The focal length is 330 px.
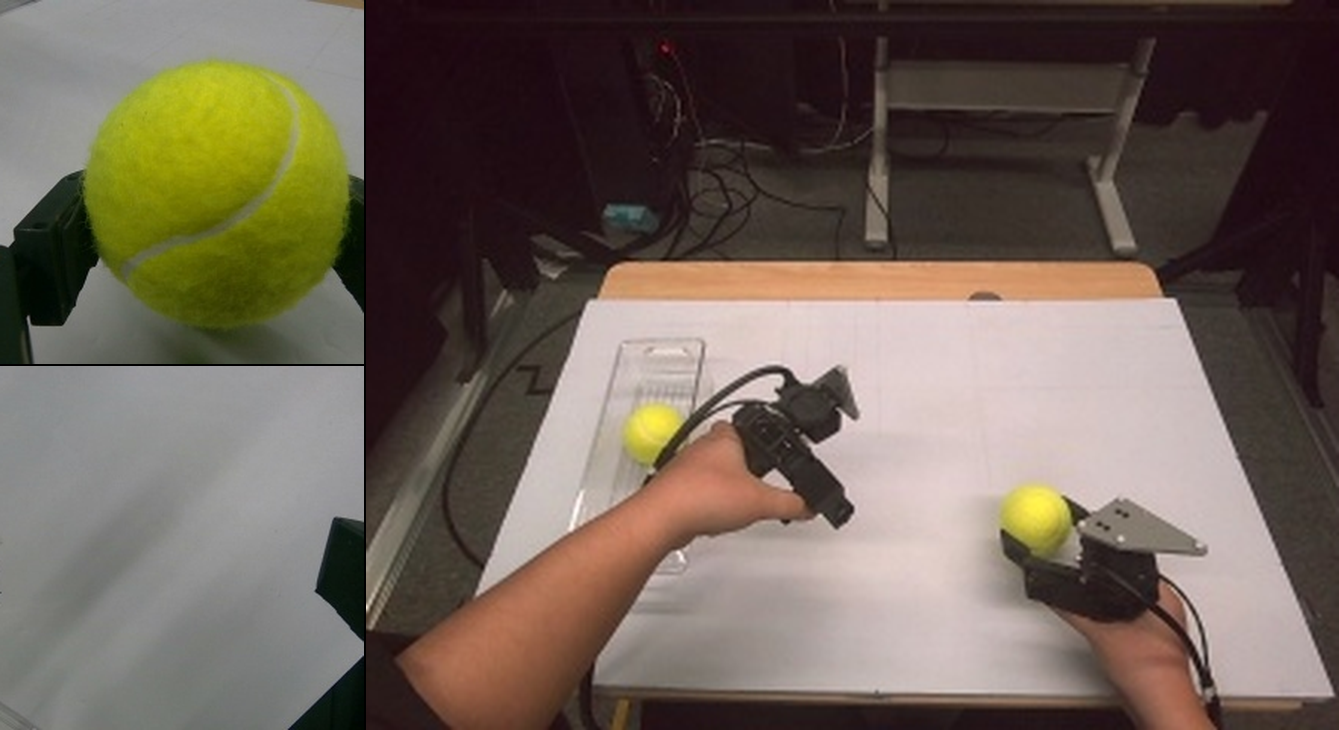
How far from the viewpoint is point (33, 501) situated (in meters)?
0.166

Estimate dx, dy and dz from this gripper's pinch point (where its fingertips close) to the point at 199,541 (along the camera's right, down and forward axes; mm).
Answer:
(18, 1, 80)

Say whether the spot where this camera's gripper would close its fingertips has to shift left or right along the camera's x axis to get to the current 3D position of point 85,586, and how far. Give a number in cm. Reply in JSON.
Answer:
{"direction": "left", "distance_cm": 4.5}

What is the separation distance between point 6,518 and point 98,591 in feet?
0.205

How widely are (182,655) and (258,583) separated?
6.1cm

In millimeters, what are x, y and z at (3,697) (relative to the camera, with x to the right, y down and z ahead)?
(-103, 87, 179)

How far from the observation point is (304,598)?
0.207 m

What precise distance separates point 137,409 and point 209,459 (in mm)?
47

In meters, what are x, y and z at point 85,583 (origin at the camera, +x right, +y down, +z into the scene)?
(-0.054, 0.020, 0.178)

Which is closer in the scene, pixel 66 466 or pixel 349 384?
pixel 66 466

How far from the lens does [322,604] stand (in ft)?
0.688

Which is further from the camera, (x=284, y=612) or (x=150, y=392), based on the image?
(x=284, y=612)

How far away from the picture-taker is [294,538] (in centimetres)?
19.9

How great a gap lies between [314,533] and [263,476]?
4.6cm

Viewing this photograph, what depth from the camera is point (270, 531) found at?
0.641ft

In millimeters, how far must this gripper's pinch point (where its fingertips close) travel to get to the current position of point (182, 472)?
81

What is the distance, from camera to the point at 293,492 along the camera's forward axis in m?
0.194

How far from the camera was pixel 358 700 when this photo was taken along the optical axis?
0.225m

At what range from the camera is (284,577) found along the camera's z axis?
7.94 inches

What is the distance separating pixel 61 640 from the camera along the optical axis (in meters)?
0.181

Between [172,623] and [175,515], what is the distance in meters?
0.062

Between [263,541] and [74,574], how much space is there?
0.108 meters

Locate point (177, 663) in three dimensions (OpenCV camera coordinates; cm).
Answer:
(-0.3, 6.9, 19.7)

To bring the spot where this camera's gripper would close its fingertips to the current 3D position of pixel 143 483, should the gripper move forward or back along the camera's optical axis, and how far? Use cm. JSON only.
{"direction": "forward", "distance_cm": 6.8}

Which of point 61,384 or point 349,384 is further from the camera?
point 349,384
